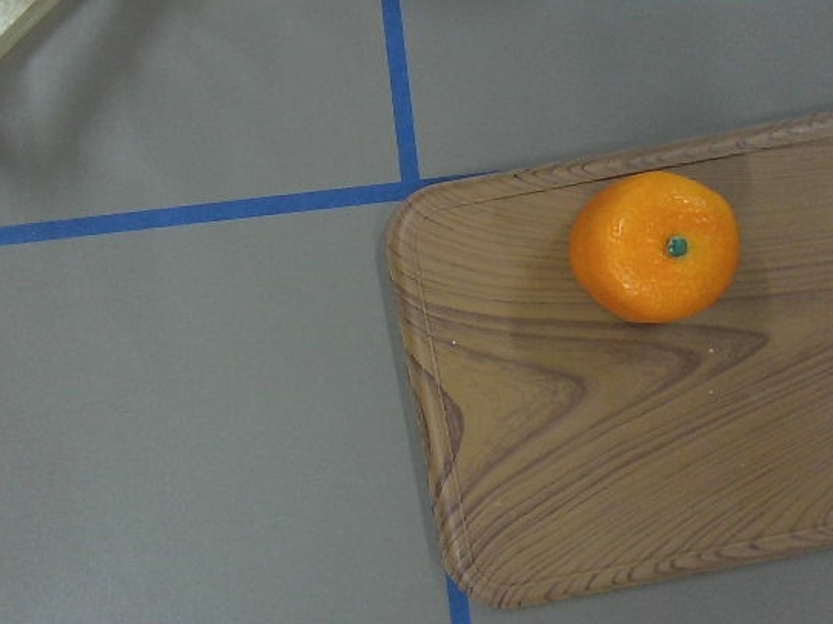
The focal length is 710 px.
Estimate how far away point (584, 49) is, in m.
0.39
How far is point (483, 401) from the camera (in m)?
0.36
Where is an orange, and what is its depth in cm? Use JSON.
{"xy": [655, 238], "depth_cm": 32.1}
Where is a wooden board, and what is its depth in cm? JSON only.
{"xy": [610, 454], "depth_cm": 36.1}
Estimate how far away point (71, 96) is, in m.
0.39
